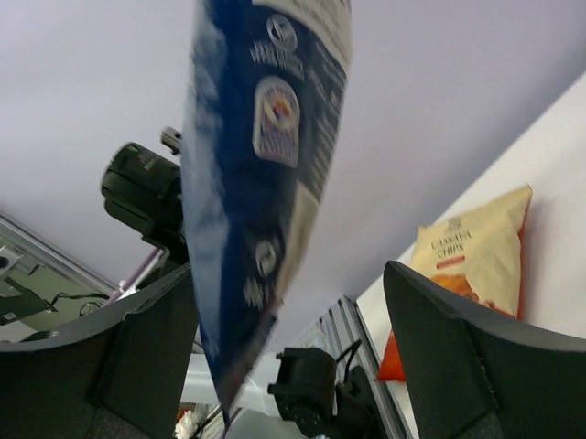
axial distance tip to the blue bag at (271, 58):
0.7 centimeters.
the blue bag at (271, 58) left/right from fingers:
0.4 centimeters to the left.
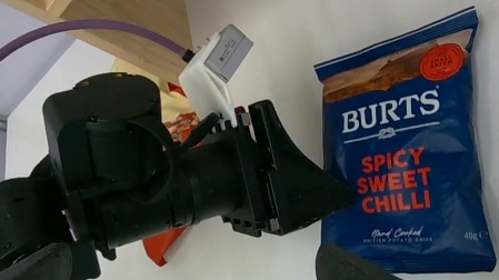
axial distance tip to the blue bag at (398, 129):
17.7 centimeters.
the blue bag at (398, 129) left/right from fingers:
16.1 centimeters to the right.
